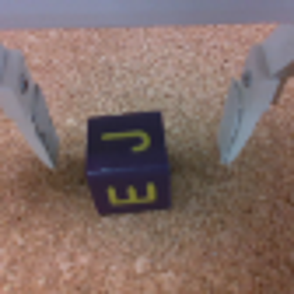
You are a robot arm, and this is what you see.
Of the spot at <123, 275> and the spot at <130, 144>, the spot at <130, 144> is higher.
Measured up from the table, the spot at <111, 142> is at 3.3cm.
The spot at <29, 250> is 0.0cm above the table.
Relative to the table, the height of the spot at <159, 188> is 1.6cm.
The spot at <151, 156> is 3.2cm above the table.
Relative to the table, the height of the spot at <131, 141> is 3.3cm.
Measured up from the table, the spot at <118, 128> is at 3.4cm.
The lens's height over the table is 15.9cm.
